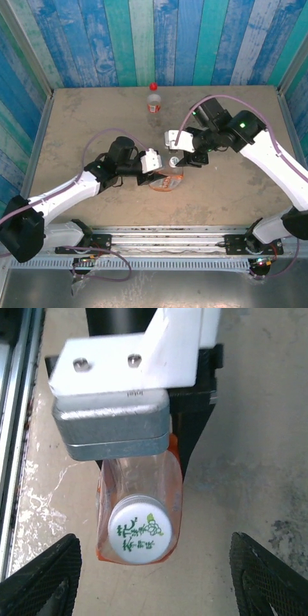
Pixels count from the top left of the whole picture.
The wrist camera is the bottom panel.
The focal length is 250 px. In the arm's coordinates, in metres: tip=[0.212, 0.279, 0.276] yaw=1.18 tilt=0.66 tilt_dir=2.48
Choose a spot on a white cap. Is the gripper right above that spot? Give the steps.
White cap: pixel (140, 530)
Going straight down, the gripper lands at: (148, 539)
Offset right in the image ≈ -0.004 m
Offset up in the image ≈ 0.004 m
Image right, in the arm's axes = (cos(yaw), sin(yaw)) = (cos(1.18), sin(1.18)) = (0.381, 0.925)
Image up, in the arm's axes = (-sin(yaw), cos(yaw)) = (-0.925, 0.381)
Move = offset right · image right + offset up · image up = -0.004 · (0.381, 0.925) + 0.004 · (-0.925, 0.381) = (-0.005, -0.002) m
Target = tip + move = (0.212, 0.279) + (-0.005, -0.002) = (0.207, 0.277) m
Length of the move = √((-0.005)² + (-0.002)²) = 0.005 m
Lined up (within 0.02 m)? 0.005 < 0.02, so yes
